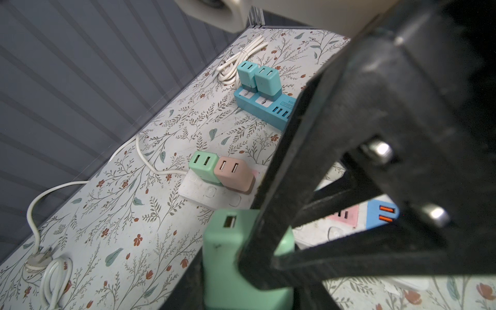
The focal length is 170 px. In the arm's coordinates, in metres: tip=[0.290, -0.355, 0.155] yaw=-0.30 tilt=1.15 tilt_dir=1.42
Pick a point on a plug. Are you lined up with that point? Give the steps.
Plug: pixel (230, 249)
Spot straight below the gripper: (247, 255)
Error right in the picture ≈ 0.002 m
Error up in the picture ≈ -0.003 m
Picture right, in the arm's axes = (cos(yaw), sin(yaw)) = (cos(-0.30), sin(-0.30)) = (0.955, -0.296)
Picture up, in the arm's axes = (-sin(yaw), cos(yaw)) = (0.296, 0.955)
Move = error right × picture right + error up × picture up = 0.002 × (0.955, -0.296) + (-0.003) × (0.296, 0.955) = (0.001, -0.003) m
New position = tip + move = (0.290, -0.355) + (0.001, -0.003) = (0.291, -0.358) m
Length of the move = √(0.001² + (-0.003)²) = 0.003 m
Lined up (within 0.02 m)? 0.003 < 0.02, so yes
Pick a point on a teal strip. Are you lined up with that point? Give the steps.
Teal strip: pixel (263, 107)
Spot straight below the gripper: (247, 255)
Error right in the picture ≈ 0.000 m
Error up in the picture ≈ 0.241 m
Picture right, in the arm's axes = (cos(yaw), sin(yaw)) = (cos(-0.30), sin(-0.30)) = (0.955, -0.296)
Picture up, in the arm's axes = (-sin(yaw), cos(yaw)) = (0.296, 0.955)
Move = error right × picture right + error up × picture up = 0.000 × (0.955, -0.296) + 0.241 × (0.296, 0.955) = (0.071, 0.230) m
New position = tip + move = (0.290, -0.355) + (0.071, 0.230) = (0.361, -0.125) m
Length of the move = √(0.071² + 0.230²) = 0.241 m
Lined up (within 0.02 m)? 0.241 ≥ 0.02, so no
